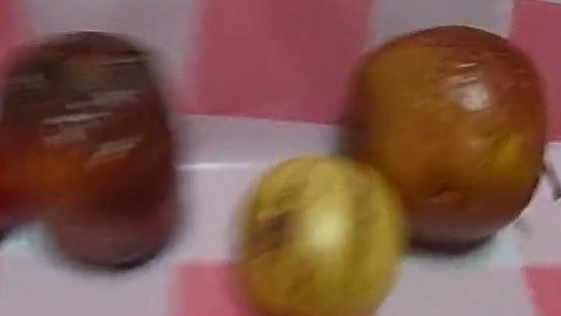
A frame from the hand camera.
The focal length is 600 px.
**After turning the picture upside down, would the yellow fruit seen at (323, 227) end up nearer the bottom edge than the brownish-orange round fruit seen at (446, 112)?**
no

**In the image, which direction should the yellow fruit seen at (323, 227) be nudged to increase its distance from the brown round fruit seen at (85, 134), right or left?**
right

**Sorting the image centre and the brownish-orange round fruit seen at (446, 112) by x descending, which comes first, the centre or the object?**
the object

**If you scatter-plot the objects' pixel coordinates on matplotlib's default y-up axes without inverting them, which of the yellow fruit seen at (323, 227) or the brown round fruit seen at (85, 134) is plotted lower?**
the brown round fruit

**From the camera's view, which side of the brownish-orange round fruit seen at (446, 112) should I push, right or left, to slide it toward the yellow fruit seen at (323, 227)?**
right

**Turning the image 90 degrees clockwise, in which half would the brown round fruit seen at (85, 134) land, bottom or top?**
top

